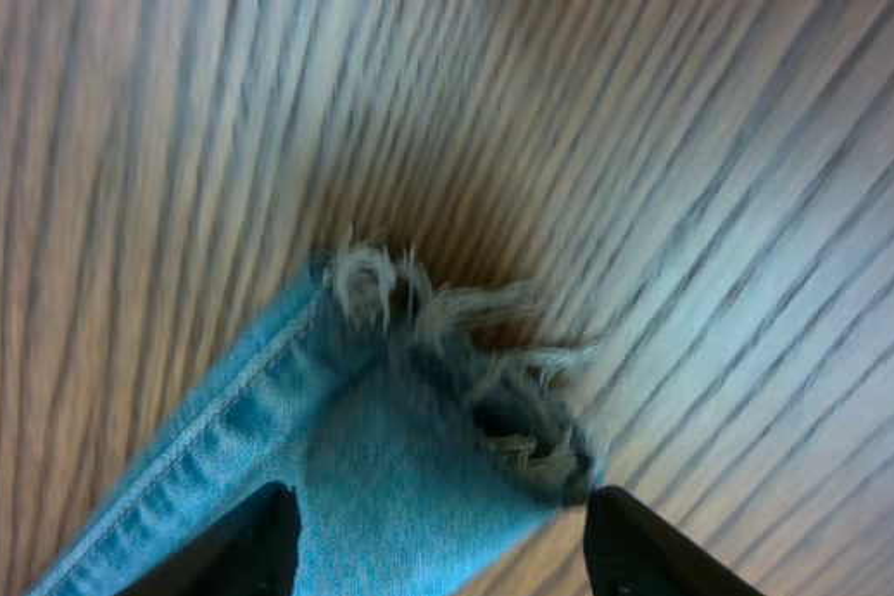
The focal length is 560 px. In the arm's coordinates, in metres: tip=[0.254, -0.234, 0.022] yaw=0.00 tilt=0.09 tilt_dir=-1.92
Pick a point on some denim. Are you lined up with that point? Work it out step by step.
Denim: pixel (351, 406)
Spot straight below the gripper: (443, 433)
Gap right in the picture: about -0.018 m
Gap up in the picture: about 0.006 m
Picture right, in the arm's axes = (cos(yaw), sin(yaw)) = (cos(0.00), sin(0.00)) = (1.000, 0.000)
Picture up, in the arm's axes = (-sin(yaw), cos(yaw)) = (0.000, 1.000)
Move = gap right * picture right + gap up * picture up = -0.018 * (1.000, 0.000) + 0.006 * (0.000, 1.000) = (-0.018, 0.006) m
Target = tip + move = (0.254, -0.234) + (-0.018, 0.006) = (0.236, -0.228) m
Length of the move = sqrt((-0.018)^2 + 0.006^2) = 0.019 m
Lined up (within 0.02 m)? 0.019 < 0.02, so yes
